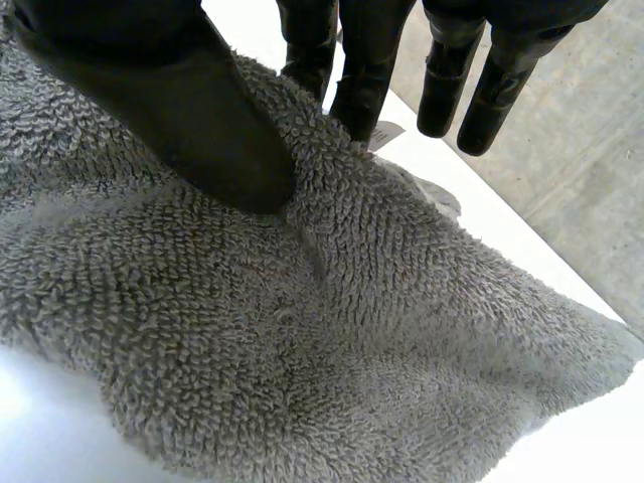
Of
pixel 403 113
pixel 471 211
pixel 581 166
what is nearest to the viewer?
pixel 471 211

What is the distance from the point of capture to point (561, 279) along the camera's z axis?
482 mm

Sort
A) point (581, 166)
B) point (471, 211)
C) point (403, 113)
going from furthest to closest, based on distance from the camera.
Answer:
point (403, 113), point (581, 166), point (471, 211)

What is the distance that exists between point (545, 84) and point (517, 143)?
90 mm

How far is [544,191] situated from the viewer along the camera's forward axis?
578 millimetres

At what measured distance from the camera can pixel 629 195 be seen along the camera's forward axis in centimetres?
50.5

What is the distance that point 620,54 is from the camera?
1.689 feet

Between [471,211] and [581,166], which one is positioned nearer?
[471,211]

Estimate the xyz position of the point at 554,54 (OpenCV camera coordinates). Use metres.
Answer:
(0.343, -0.266, 0.570)

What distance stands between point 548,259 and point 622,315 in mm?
117

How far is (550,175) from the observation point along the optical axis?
572 millimetres

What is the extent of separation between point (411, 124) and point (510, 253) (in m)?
0.291

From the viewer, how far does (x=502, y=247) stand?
0.437m

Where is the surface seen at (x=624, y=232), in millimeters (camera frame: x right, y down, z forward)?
(396, -7, 508)

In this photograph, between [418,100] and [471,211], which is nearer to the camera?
[471,211]

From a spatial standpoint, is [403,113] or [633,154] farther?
[403,113]

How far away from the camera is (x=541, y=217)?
1.904 ft

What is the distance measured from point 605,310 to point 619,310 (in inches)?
1.38

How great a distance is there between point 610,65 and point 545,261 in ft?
0.910

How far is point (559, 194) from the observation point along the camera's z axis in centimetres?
56.3

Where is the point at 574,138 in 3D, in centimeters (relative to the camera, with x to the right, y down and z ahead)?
(35.9, -14.0, 55.2)

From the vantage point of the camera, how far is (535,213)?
1.923 feet

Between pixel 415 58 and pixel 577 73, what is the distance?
0.286 m
